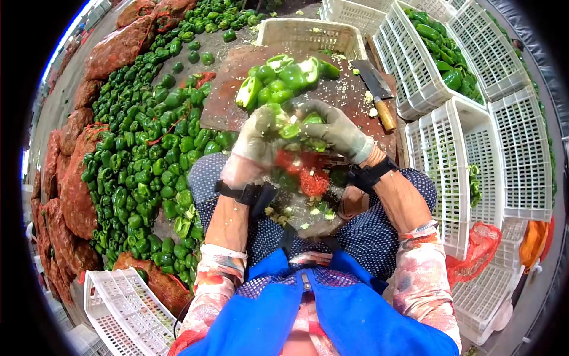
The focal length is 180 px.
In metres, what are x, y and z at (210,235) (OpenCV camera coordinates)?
(-0.160, 0.091, 0.286)

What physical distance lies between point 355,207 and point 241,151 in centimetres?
45.9

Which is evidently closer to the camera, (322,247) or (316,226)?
(322,247)

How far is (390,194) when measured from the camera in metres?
0.279

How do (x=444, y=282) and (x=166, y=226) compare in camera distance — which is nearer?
(x=444, y=282)

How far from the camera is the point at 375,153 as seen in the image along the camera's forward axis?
0.270 metres

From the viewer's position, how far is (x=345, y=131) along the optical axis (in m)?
0.272

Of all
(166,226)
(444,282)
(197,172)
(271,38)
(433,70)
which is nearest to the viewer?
(444,282)

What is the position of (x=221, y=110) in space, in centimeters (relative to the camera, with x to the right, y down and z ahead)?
(-20.2, -18.8, 41.2)

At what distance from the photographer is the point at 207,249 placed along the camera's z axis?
28.1cm

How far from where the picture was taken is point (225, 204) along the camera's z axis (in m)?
0.286

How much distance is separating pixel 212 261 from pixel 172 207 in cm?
51.8

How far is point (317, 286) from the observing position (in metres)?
0.223

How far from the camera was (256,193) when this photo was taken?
1.060 ft

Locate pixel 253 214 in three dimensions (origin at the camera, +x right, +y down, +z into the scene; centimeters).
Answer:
(-9.0, 5.9, 34.2)

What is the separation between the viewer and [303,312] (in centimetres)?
18.9

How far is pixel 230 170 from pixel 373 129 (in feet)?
1.183

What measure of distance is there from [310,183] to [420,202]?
0.838 ft

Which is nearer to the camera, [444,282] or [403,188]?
[444,282]

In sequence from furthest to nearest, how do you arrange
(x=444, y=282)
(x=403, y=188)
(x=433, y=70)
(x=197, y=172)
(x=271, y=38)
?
(x=271, y=38)
(x=433, y=70)
(x=197, y=172)
(x=403, y=188)
(x=444, y=282)

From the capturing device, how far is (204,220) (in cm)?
32.2

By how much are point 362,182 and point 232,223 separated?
0.241 m

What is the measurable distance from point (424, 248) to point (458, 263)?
34.1 centimetres
